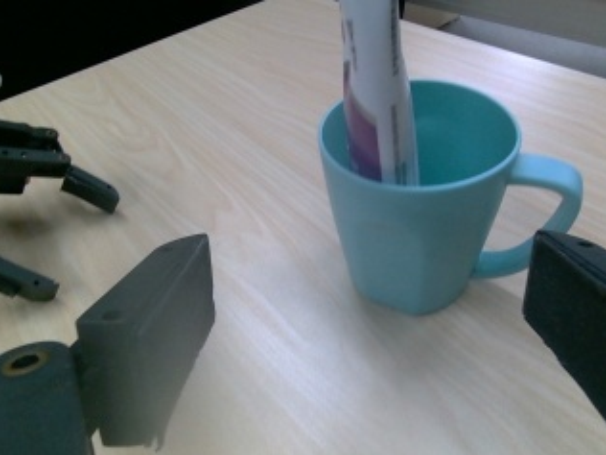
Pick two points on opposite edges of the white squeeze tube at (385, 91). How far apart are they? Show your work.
Actual size ≈ 2.2 cm
Opposite edges: (345, 96), (409, 89)
Size in pixels = √((409 − 345)² + (96 − 89)²) = 64 px
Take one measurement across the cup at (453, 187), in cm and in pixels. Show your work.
Actual size ≈ 10.9 cm
Opposite edges: (422, 82), (480, 277)
Size in pixels = √((480 − 422)² + (277 − 82)²) = 203 px
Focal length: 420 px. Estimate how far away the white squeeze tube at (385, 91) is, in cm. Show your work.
Distance = focal length × actual size ÷ size in pixels = 420 × 2.2 ÷ 64 = 14.4 cm
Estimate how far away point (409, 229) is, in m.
0.18
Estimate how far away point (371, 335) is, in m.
0.23
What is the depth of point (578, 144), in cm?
32.9
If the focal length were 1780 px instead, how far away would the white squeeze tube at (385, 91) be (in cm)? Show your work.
Distance = focal length × actual size ÷ size in pixels = 1780 × 2.2 ÷ 64 = 61.2 cm
